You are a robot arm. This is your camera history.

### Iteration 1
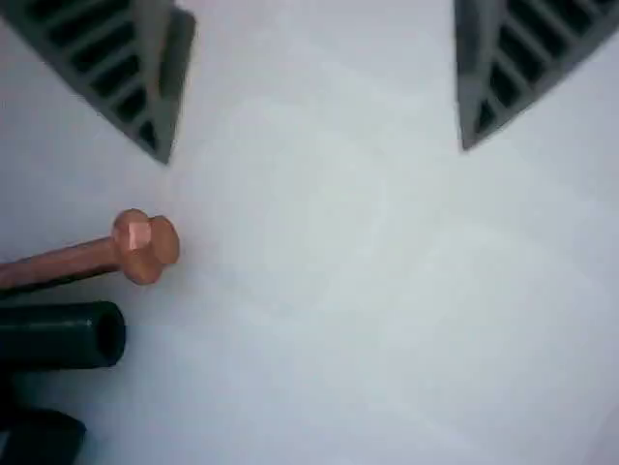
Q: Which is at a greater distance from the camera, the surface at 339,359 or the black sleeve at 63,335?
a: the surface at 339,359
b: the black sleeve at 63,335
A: a
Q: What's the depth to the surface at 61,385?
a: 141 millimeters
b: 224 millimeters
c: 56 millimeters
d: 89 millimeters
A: b

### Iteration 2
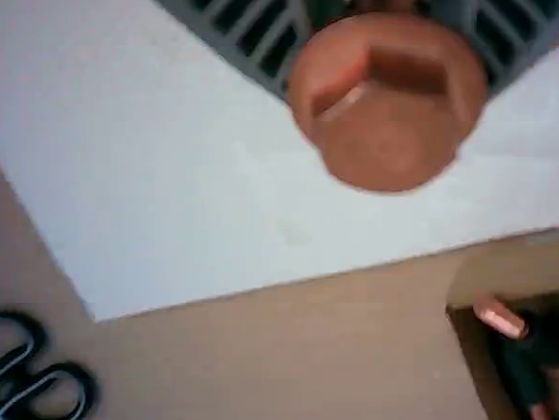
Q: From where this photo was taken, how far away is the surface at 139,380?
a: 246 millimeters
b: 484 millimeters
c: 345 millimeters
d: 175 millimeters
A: c
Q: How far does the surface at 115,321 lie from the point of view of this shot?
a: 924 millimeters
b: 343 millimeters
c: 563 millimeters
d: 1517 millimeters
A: b

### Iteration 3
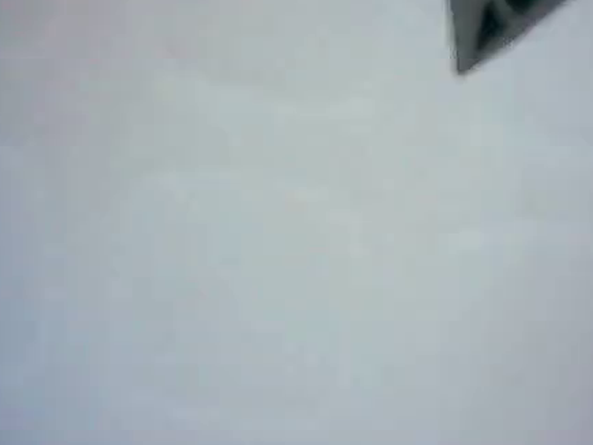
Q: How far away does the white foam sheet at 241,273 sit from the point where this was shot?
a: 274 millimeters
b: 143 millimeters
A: a
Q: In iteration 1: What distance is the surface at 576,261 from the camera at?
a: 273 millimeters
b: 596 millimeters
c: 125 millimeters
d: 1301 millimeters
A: a
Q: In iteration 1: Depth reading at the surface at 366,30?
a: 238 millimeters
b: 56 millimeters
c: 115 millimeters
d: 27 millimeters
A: a
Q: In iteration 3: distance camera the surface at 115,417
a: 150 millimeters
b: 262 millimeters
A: b
